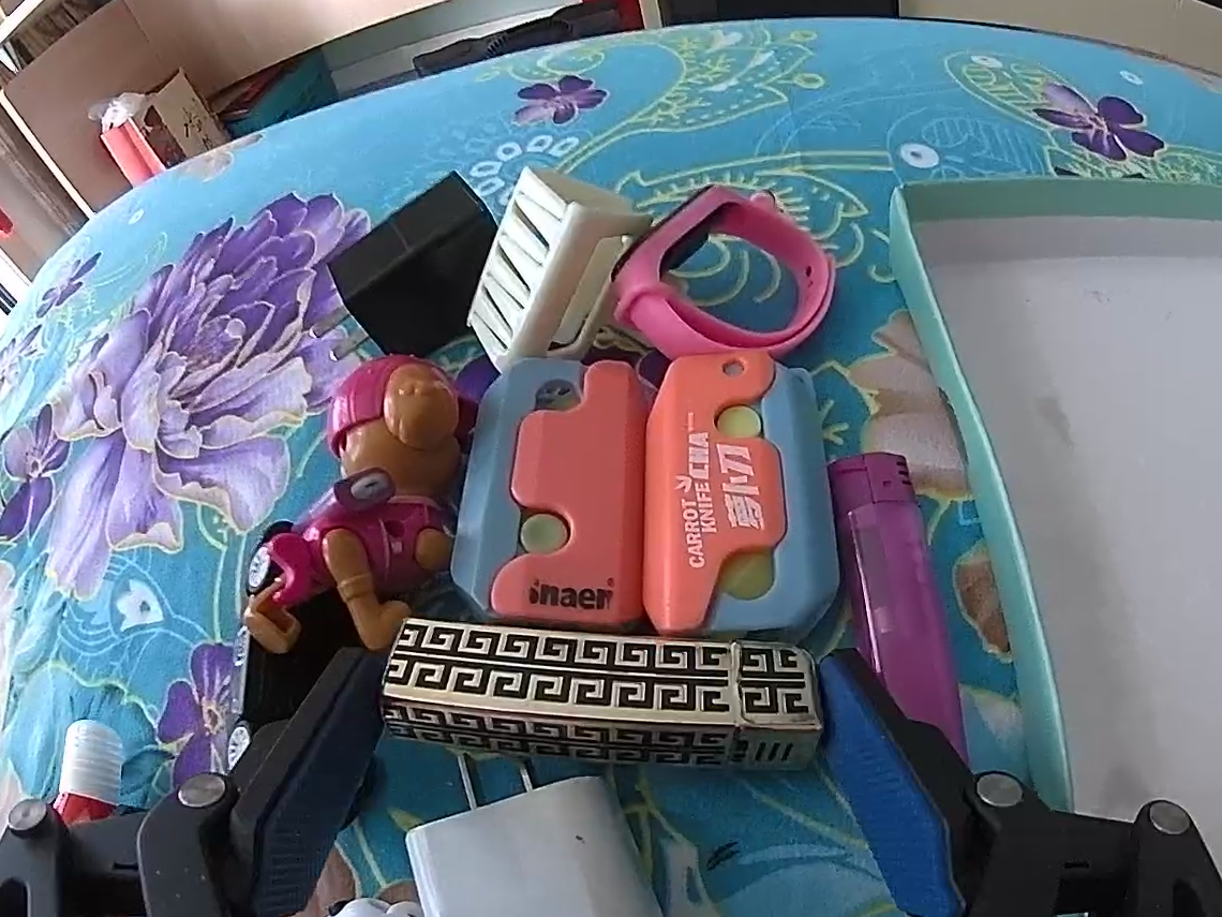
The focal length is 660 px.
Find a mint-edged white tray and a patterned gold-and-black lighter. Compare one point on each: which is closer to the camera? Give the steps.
Mint-edged white tray: pixel (940, 348), depth ≈ 13.6 cm
Patterned gold-and-black lighter: pixel (597, 691), depth ≈ 10.9 cm
Depths: 10.9 < 13.6
Answer: patterned gold-and-black lighter
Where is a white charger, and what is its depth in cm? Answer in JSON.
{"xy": [538, 905], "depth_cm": 9.6}
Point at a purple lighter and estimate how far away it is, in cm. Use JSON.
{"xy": [903, 573], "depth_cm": 12.8}
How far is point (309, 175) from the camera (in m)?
0.293
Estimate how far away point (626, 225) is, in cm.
15.6
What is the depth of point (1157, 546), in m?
0.116
